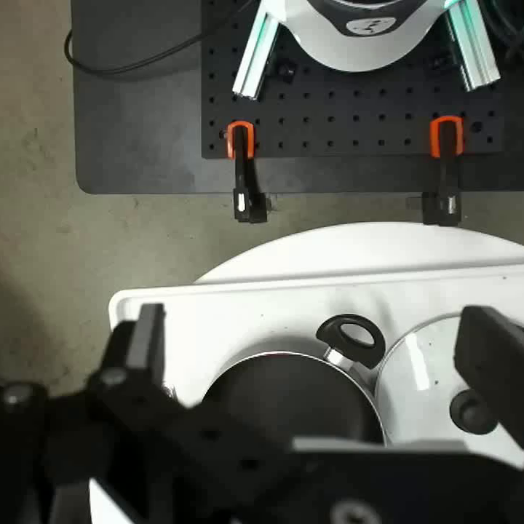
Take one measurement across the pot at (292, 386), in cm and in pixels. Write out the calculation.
Actual span ≈ 23.0 cm
Edges: (215, 379), (375, 379)
Span in the image = 375 - 215 = 160 px
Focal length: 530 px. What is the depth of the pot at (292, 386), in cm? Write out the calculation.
Distance from the camera = focal length * actual span / span in the image = 530 * 23.0 / 160 = 76.2 cm
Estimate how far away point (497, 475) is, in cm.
9.1
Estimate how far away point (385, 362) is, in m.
0.752
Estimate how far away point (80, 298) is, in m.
1.895
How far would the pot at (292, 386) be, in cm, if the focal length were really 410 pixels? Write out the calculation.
Distance from the camera = focal length * actual span / span in the image = 410 * 23.0 / 160 = 58.9 cm
